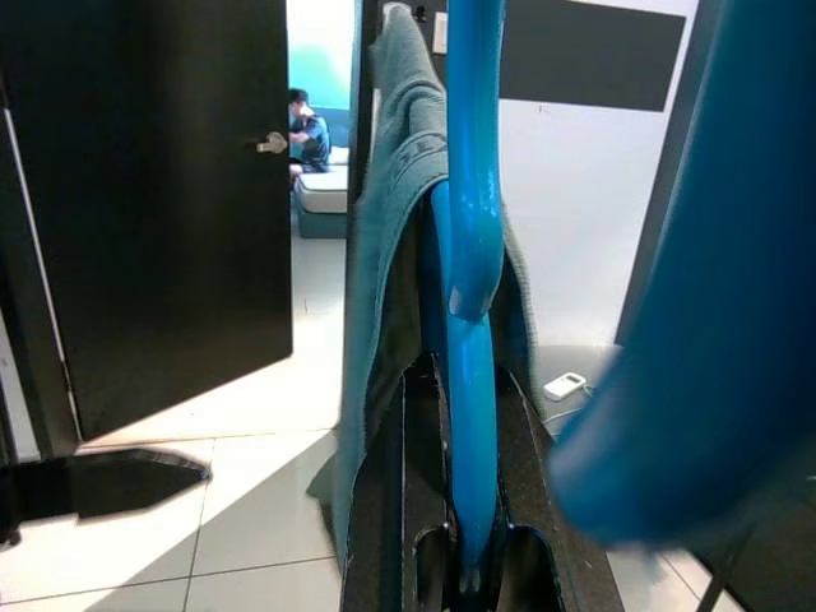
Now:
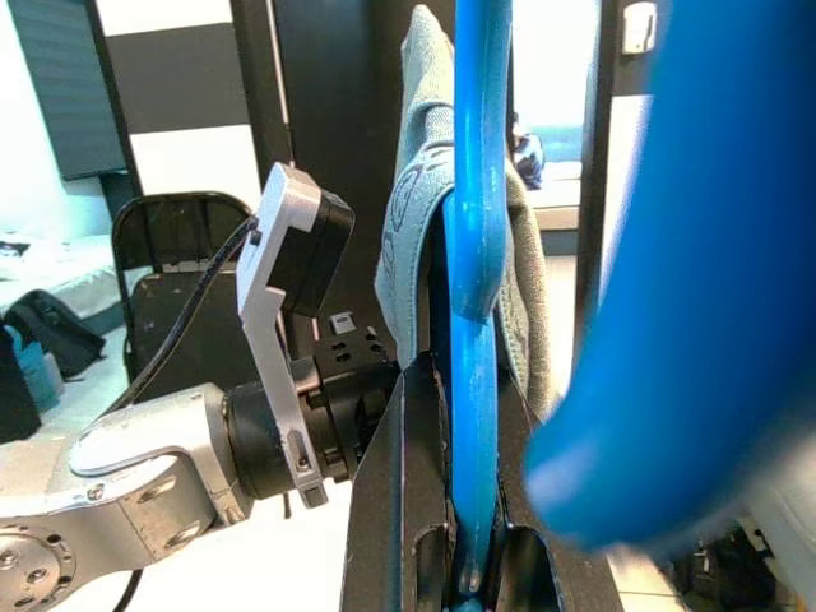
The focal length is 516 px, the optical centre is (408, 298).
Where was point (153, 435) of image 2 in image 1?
out of view
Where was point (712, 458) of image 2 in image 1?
moved
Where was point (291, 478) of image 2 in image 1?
out of view
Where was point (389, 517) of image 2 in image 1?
on the gripper
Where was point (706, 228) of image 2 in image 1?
moved
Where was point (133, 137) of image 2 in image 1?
out of view
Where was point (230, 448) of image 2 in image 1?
out of view
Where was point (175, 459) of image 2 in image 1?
out of view
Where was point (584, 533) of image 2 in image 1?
on the gripper
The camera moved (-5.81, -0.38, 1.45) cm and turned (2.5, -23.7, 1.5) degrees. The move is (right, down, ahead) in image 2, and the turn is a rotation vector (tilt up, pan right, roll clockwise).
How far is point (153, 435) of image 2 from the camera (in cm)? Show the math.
In image 1: out of view, so can't triangulate
Depth ≈ 20.2 cm
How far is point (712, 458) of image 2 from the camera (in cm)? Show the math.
In image 1: it moved, so can't triangulate
Depth ≈ 7.1 cm
